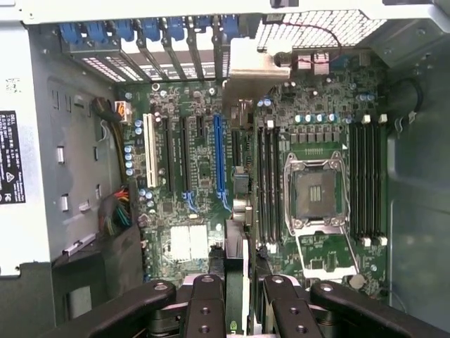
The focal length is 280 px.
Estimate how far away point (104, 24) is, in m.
0.21
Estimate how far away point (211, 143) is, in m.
0.34
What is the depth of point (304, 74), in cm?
32.6
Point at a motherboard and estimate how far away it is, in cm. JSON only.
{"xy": [302, 165], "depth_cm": 33.8}
